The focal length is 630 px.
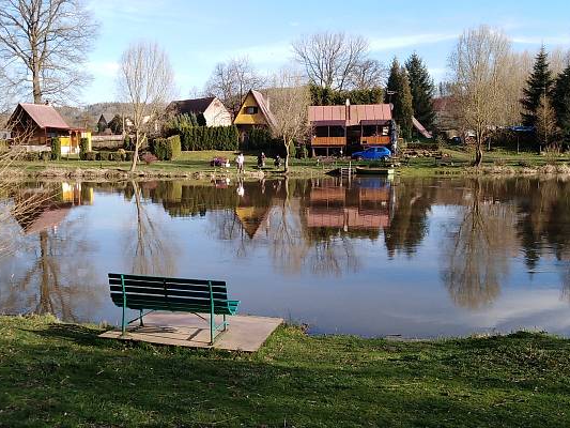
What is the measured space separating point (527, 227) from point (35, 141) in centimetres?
4706

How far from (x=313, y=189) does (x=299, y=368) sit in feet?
99.3

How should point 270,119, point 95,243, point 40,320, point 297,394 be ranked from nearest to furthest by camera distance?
point 297,394 < point 40,320 < point 95,243 < point 270,119

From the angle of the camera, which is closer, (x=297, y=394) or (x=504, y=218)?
(x=297, y=394)

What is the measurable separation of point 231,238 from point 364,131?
44270 millimetres

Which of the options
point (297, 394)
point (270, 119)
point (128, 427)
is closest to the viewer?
point (128, 427)

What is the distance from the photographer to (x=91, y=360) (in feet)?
22.7

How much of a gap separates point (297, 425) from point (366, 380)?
1.75 meters

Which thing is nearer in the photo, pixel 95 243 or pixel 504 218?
pixel 95 243

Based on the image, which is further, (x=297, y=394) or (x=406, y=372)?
(x=406, y=372)

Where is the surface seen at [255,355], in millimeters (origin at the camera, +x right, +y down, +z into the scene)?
(-372, 1749, 7770)

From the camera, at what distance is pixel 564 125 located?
58.8 metres

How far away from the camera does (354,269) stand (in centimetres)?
1515

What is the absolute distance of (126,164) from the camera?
5102 cm

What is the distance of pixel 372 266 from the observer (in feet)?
50.8

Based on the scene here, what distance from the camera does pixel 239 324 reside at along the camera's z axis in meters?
8.95

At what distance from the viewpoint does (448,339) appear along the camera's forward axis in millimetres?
9517

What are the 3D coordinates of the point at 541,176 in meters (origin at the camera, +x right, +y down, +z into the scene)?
(18.31, -2.72, 46.83)

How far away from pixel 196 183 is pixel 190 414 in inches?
1473

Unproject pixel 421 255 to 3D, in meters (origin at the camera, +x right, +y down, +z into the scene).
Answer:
(3.61, 1.09, 17.08)

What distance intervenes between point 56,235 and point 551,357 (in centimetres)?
1561

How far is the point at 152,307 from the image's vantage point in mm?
8187

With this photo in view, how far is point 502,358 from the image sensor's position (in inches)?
303
